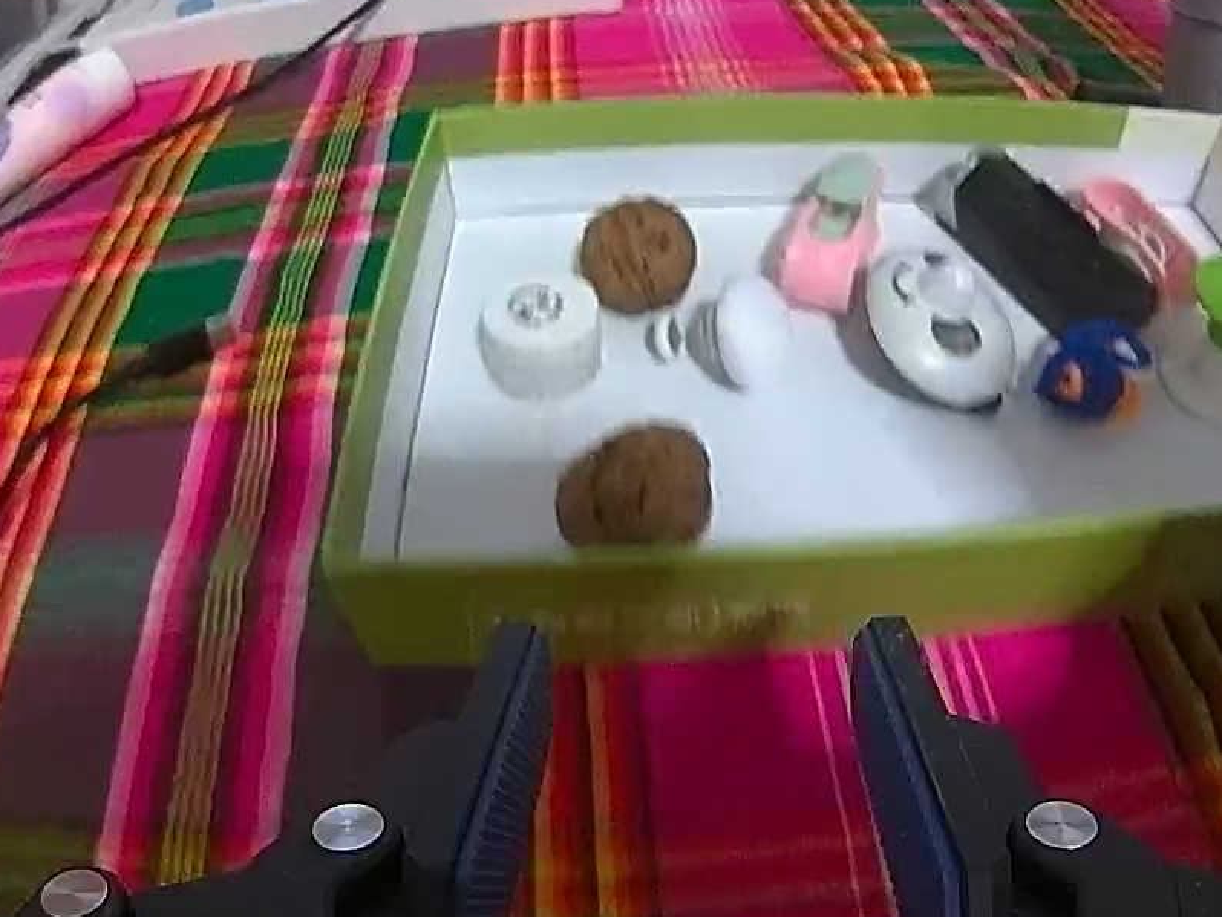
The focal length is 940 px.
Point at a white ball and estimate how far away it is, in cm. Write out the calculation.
Position in the image: (755, 331)
Endpoints: (746, 276), (757, 386)
Apparent span = √((757 - 746)² + (386 - 276)²) = 111 px
Actual span ≈ 2.5 cm
Depth = focal length · actual span / apparent span = 940 · 2.5 / 111 = 21.2 cm
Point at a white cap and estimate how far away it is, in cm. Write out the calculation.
Position in the image: (536, 331)
Endpoints: (480, 354), (602, 324)
Apparent span = √((602 - 480)² + (354 - 324)²) = 126 px
Actual span ≈ 2.9 cm
Depth = focal length · actual span / apparent span = 940 · 2.9 / 126 = 21.6 cm
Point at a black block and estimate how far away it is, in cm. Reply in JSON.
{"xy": [1054, 239], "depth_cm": 22.7}
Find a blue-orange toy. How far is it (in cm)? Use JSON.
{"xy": [1084, 377], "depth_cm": 20.0}
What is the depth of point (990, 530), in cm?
14.8
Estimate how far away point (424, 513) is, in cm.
19.1
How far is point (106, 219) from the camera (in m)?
0.274
